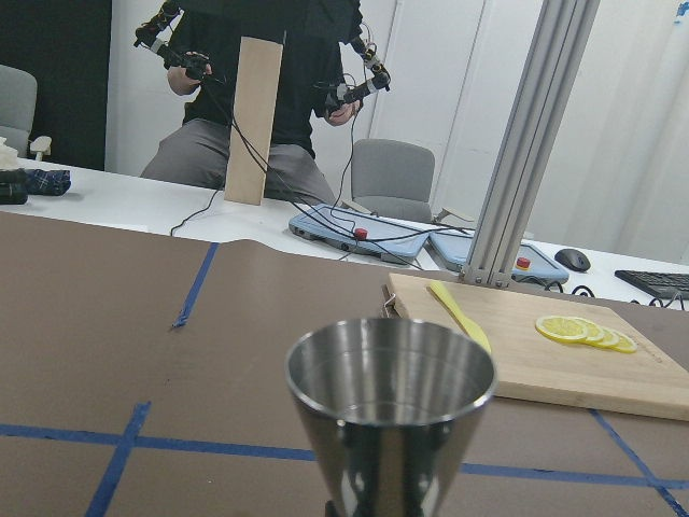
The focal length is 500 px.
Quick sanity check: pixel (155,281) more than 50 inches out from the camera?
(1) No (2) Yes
1
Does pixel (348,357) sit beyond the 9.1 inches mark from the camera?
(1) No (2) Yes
1
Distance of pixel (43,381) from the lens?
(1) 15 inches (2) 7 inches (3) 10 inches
1
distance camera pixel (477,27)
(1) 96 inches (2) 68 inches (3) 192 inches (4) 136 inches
1
